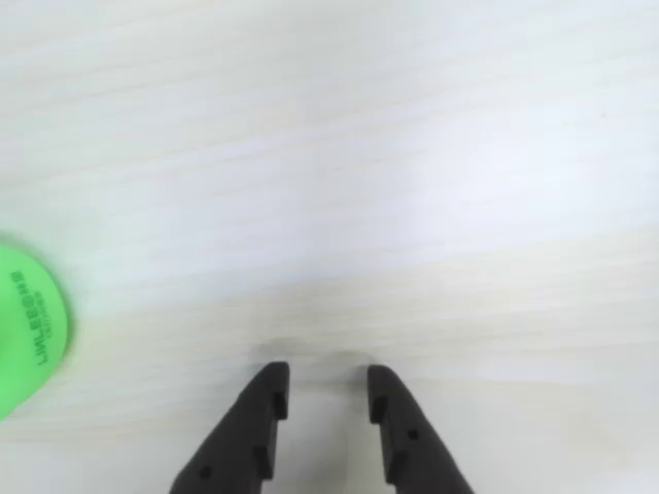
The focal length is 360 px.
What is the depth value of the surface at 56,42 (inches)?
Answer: around 5.7 inches
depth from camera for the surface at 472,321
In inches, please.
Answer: around 5.1 inches
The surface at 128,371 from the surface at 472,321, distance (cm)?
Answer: around 13.4 centimetres
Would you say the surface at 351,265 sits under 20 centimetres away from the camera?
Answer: yes
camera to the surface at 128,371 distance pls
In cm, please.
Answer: around 14.4 centimetres
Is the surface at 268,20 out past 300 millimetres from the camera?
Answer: no
